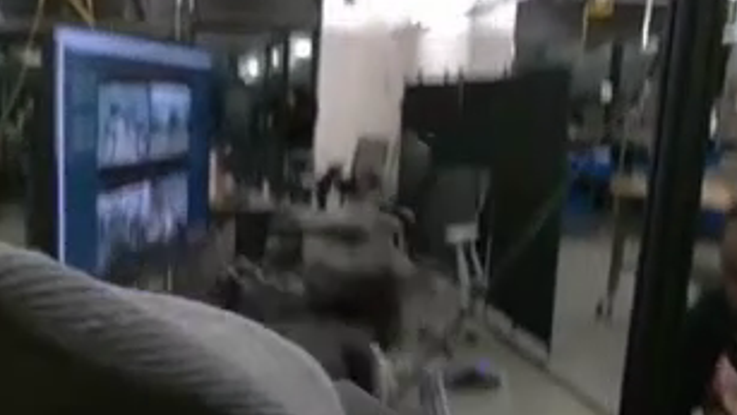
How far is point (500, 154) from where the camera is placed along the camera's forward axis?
4472mm

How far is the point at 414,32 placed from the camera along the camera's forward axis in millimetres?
4997

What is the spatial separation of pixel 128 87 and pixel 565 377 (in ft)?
10.592

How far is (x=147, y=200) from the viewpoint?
1334 mm

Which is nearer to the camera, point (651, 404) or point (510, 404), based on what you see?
point (651, 404)

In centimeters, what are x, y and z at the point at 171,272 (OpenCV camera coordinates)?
(-39.0, 12.7, 149.7)

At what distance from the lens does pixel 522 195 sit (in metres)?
4.305

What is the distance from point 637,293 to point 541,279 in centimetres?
350.2

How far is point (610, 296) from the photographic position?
492.0cm

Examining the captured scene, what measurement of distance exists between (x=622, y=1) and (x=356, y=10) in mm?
1582

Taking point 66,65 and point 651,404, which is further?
point 66,65

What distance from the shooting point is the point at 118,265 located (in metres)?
1.228

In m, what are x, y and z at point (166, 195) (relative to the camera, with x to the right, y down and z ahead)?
(-0.381, -0.023, 1.433)

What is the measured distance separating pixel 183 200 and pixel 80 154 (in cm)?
48.1

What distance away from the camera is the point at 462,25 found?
5051mm

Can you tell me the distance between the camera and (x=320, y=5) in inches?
195.51

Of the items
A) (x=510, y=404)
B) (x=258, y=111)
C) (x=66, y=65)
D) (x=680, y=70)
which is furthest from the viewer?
(x=258, y=111)

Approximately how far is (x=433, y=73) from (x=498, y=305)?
1.579 metres

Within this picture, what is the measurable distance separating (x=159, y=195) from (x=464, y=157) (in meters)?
3.411

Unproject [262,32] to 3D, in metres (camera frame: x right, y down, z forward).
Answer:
(-0.681, -1.101, 4.961)

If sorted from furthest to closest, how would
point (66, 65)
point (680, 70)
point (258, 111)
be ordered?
1. point (258, 111)
2. point (66, 65)
3. point (680, 70)

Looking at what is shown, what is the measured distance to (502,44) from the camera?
5.090 metres
